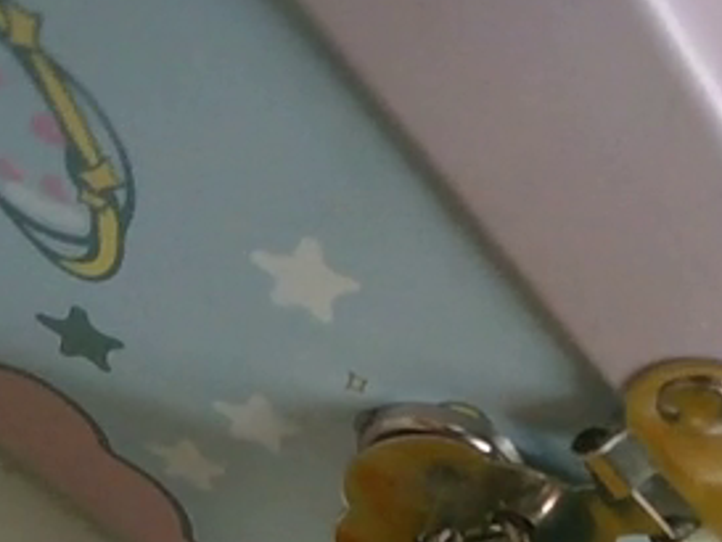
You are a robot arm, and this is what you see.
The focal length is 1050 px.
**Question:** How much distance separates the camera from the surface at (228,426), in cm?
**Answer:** 8.2

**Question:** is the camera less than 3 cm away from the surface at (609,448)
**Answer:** no

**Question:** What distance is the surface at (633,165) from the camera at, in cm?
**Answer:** 5.2

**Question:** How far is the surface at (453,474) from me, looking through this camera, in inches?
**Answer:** 2.9

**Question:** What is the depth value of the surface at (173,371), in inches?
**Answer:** 3.1

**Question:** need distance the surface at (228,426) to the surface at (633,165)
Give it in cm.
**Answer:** 4.2

